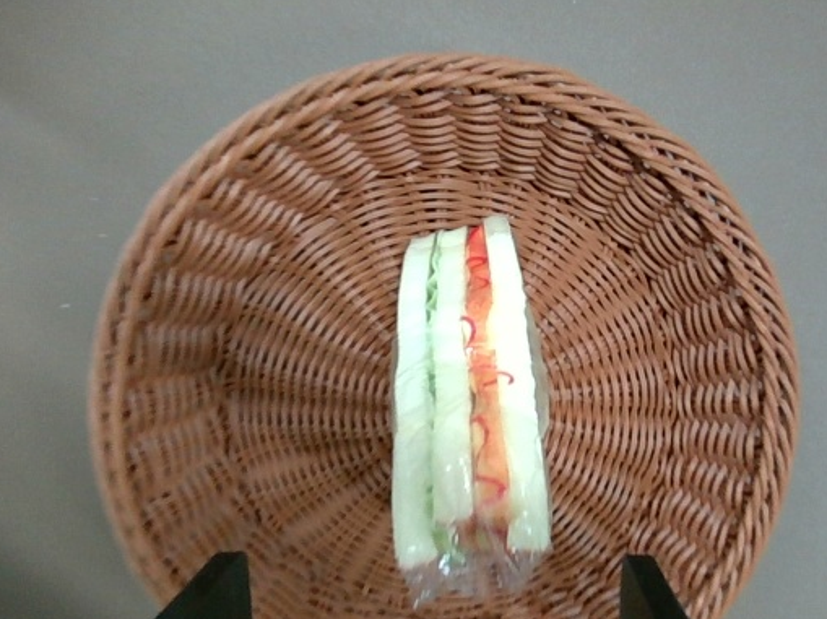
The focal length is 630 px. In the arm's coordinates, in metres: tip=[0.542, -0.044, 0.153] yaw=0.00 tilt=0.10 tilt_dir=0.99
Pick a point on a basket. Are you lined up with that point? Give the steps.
Basket: pixel (242, 358)
Where the gripper would land: (441, 527)
Offset right in the picture ≈ -0.093 m
Offset up in the picture ≈ 0.045 m
Picture right, in the arm's axes = (cos(yaw), sin(yaw)) = (cos(0.00), sin(0.00)) = (1.000, 0.000)
Picture up, in the arm's axes = (-sin(yaw), cos(yaw)) = (0.000, 1.000)
Move = offset right × picture right + offset up × picture up = -0.093 × (1.000, 0.000) + 0.045 × (0.000, 1.000) = (-0.093, 0.045) m
Goal = tip + move = (0.542, -0.044) + (-0.093, 0.045) = (0.449, 0.001) m
Distance to move = √((-0.093)² + 0.045²) = 0.103 m
Lined up (within 0.02 m)? 0.103 ≥ 0.02, so no
